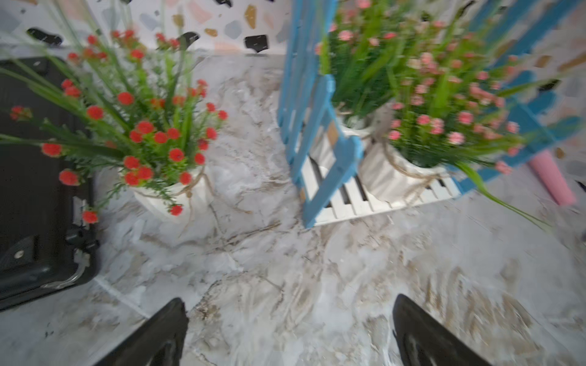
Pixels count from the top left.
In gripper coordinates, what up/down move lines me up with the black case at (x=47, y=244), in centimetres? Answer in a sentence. The up/down offset of the black case at (x=47, y=244) from the tool axis, in the gripper frame, is 3.8 centimetres down.
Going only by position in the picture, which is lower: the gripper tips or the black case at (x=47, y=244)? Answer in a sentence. The gripper tips are lower in the picture.
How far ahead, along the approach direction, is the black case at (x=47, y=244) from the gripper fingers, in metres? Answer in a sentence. The approach-axis offset between the TCP and the black case at (x=47, y=244) is 0.084 metres.
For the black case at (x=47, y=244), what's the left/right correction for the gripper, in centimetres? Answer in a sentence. The sideways correction needed to align the end effector with the black case at (x=47, y=244) is 22.2 centimetres left.
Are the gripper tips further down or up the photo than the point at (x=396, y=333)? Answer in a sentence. In the photo, the gripper tips appear further up.
